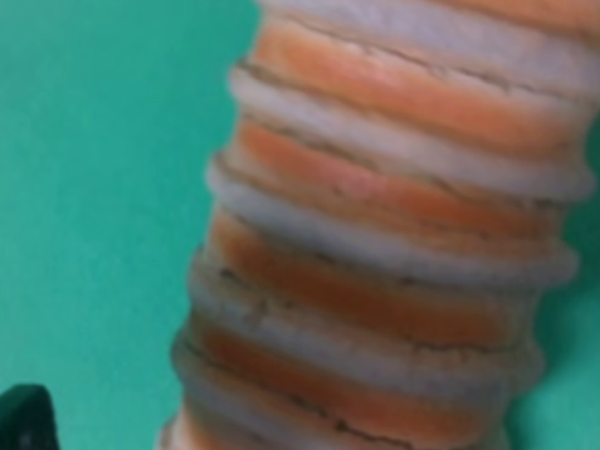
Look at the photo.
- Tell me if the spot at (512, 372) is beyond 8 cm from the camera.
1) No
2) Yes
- 2)
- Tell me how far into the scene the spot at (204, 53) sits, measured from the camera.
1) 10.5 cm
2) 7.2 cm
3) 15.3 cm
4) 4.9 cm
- 3)
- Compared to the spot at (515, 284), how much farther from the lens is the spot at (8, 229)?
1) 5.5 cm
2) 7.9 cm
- 1)
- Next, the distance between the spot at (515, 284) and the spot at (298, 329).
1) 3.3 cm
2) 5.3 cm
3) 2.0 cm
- 1)
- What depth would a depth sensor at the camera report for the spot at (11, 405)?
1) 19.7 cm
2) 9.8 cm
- 2)
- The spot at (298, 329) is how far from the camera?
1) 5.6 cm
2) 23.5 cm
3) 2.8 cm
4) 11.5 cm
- 4)
